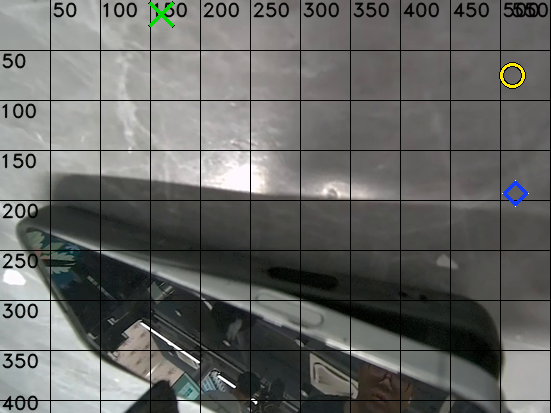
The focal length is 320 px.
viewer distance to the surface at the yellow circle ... 5.9 centimetres
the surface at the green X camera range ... 7.6 centimetres
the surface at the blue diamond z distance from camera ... 6.9 centimetres
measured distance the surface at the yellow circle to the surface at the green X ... 7.5 centimetres
